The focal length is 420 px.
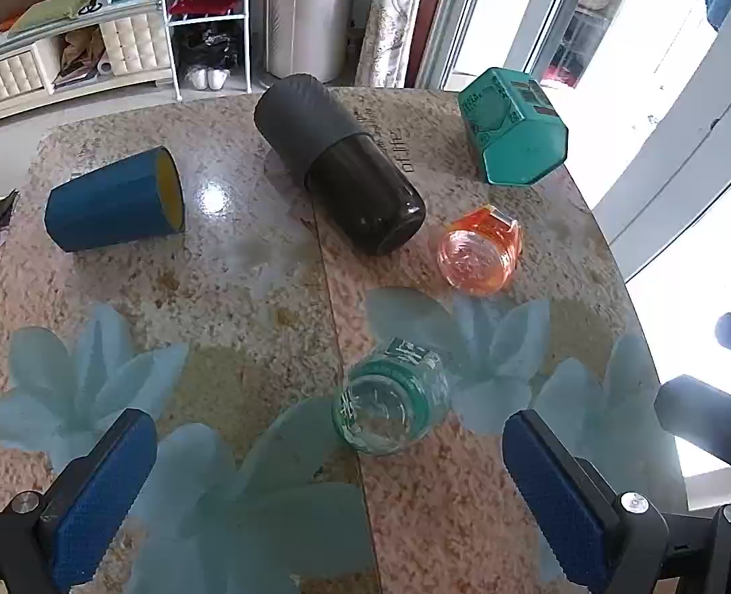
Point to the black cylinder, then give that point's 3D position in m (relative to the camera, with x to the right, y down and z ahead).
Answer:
(338, 173), at (-0.020, -0.097, 0.318)

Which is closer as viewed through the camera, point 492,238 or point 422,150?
point 492,238

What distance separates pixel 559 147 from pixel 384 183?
0.211 metres

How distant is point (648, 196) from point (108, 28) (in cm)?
186.7

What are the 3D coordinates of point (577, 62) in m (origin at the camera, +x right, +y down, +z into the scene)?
(1.033, -1.103, 1.562)

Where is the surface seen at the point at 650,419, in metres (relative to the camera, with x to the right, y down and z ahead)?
(0.291, 0.123, 0.334)

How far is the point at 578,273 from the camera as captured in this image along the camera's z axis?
396 mm

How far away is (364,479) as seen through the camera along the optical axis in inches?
10.92

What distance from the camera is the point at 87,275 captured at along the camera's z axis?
30.9 centimetres

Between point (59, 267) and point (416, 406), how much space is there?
1.085 feet

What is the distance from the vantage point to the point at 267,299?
328mm

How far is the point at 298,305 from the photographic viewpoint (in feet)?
1.082

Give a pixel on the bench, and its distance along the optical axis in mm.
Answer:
(237, 305), 321 mm

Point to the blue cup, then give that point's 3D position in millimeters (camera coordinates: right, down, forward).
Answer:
(115, 210), at (-196, -68, 279)

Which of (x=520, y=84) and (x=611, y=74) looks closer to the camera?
(x=520, y=84)

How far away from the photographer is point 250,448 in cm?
27.4

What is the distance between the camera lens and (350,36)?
1508 mm

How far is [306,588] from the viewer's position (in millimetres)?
234

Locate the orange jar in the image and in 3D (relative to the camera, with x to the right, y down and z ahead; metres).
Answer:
(478,258), at (0.090, -0.030, 0.319)

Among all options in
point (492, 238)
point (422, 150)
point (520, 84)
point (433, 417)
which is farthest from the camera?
point (422, 150)

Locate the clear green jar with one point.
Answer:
(390,407)

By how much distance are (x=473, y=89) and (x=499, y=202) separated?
4.96 inches
